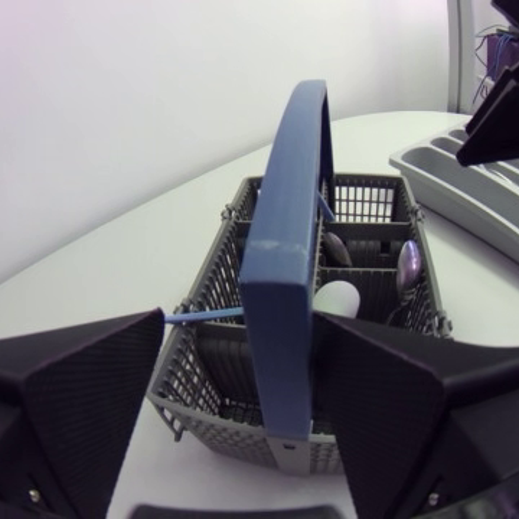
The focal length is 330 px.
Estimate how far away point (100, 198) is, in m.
0.523
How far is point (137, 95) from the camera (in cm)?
48.2
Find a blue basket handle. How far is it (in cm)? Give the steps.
Pixel: (278, 268)
Edge pixels: (245, 254), (313, 261)
Size in pixels = sqrt((313 - 245)^2 + (261 - 254)^2) = 68 px
True size: about 1.6 cm
Distance = focal length * true size / size in pixels = 330 * 1.6 / 68 = 7.8 cm
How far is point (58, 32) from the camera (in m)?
0.360
